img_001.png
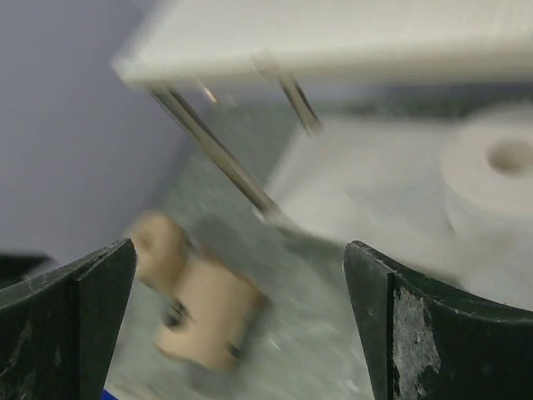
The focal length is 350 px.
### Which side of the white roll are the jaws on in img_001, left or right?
Left.

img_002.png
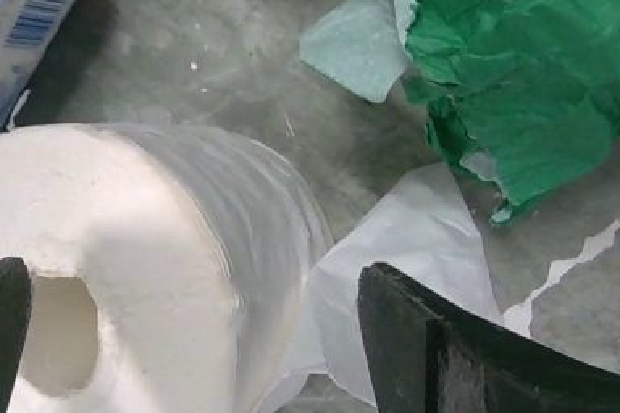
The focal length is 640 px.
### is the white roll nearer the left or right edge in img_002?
Left.

